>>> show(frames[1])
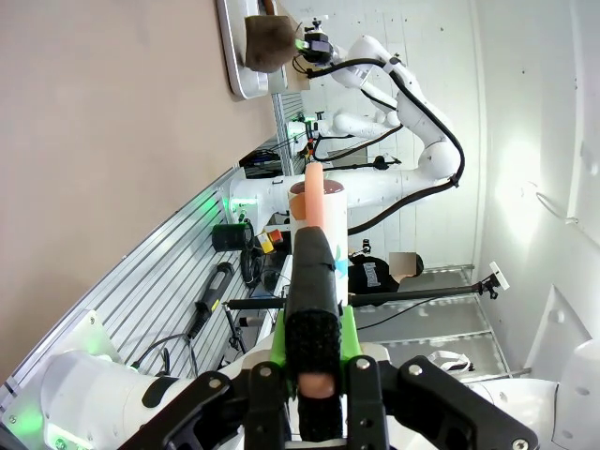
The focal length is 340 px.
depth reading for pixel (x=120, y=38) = 0.33 m
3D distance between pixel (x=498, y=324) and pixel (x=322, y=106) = 3.24 m
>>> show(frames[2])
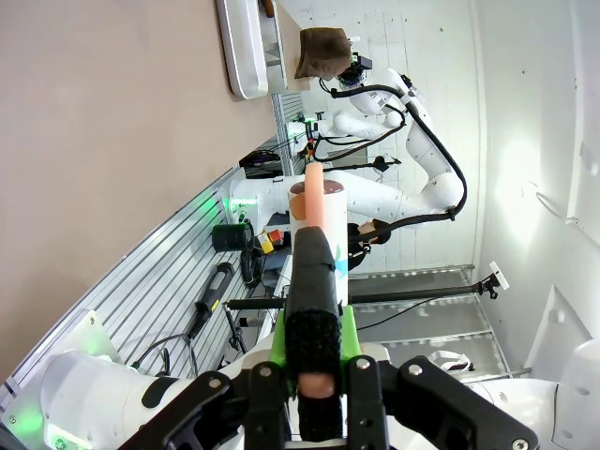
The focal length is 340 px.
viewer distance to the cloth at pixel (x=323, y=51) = 0.76 m
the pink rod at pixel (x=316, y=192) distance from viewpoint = 0.20 m
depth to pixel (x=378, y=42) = 3.41 m
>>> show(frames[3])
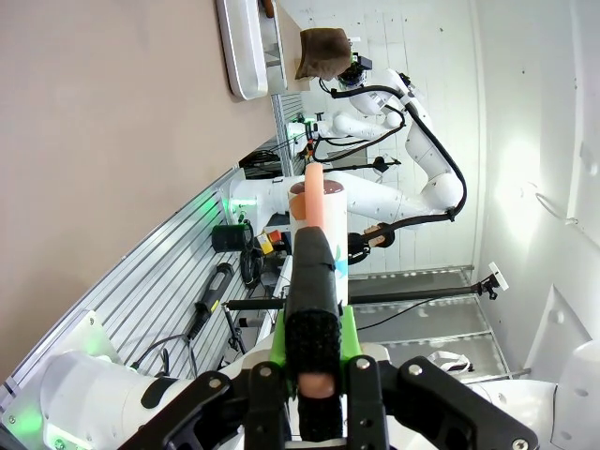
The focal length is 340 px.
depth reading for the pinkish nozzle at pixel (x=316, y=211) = 0.19 m
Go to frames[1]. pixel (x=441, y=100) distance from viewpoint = 3.57 m
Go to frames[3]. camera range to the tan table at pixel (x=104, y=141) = 0.33 m
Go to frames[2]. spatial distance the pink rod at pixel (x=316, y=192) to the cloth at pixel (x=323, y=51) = 0.72 m
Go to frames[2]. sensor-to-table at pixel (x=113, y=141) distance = 0.34 m
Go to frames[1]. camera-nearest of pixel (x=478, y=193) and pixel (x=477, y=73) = pixel (x=477, y=73)
